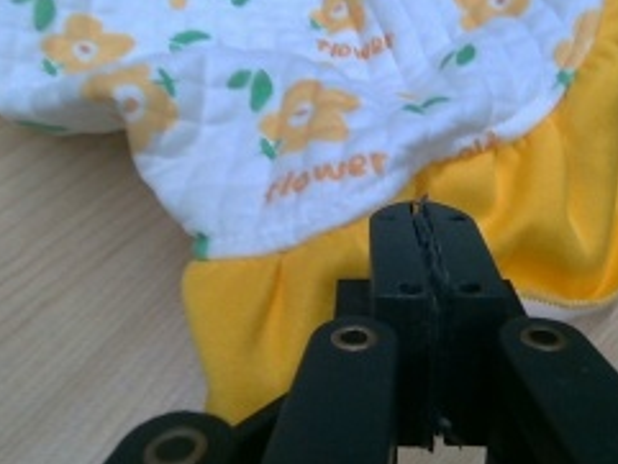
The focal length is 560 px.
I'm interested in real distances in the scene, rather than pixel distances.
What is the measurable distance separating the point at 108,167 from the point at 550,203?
0.139 metres

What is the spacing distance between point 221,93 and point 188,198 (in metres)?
0.035

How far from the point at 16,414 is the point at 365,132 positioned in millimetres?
116

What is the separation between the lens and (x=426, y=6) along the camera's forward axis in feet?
0.631

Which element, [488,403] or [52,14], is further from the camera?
[52,14]

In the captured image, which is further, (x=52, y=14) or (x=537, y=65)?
(x=52, y=14)

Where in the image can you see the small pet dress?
[329,75]

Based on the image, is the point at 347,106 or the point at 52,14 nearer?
the point at 347,106

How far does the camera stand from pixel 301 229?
0.124 metres

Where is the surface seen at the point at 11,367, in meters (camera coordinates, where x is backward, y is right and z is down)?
(-0.158, -0.080, 0.037)

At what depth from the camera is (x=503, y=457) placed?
0.239 ft

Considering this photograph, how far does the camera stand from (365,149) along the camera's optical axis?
0.441 feet

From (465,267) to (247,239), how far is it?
0.057 m

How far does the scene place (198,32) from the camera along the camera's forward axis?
0.662 feet

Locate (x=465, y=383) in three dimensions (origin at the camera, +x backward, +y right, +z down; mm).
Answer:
(-77, 22, 21)

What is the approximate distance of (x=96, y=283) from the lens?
6.70 inches

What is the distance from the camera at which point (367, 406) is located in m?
0.060

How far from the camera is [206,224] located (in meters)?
0.129
